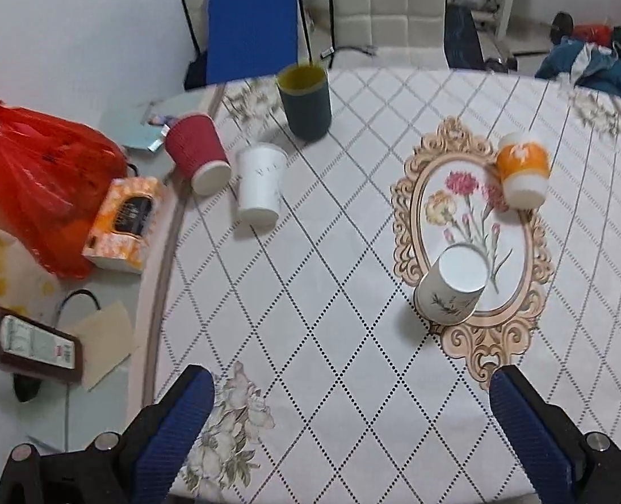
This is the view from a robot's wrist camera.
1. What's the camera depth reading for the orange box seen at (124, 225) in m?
Around 0.458 meters
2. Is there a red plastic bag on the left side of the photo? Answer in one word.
Yes
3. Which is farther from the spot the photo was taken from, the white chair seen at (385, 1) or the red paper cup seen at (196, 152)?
The white chair
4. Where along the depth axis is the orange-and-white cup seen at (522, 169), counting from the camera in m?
Around 0.382 meters
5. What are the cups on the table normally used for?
They are normally used for holding drinks.
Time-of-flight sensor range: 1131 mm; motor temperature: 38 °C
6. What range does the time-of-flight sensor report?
1131 mm
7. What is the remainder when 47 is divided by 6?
The remainder is 5.
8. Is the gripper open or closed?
The gripper is open.
